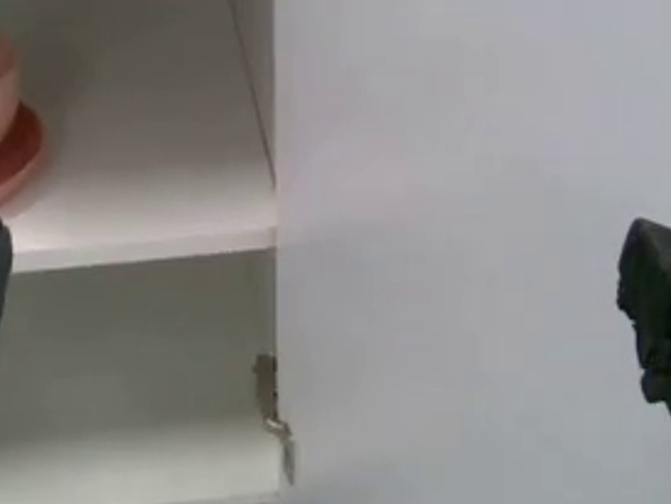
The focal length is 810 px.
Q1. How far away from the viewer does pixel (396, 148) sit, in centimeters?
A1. 30.1 centimetres

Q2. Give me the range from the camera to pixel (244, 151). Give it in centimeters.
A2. 55.9 centimetres

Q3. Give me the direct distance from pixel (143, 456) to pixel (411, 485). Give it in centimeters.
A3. 40.0 centimetres

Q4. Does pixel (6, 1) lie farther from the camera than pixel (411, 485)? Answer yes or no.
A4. Yes

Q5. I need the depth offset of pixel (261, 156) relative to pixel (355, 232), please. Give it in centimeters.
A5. 19.1 centimetres

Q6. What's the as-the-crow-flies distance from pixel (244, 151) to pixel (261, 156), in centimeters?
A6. 1.3 centimetres

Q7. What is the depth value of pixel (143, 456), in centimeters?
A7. 69.7 centimetres

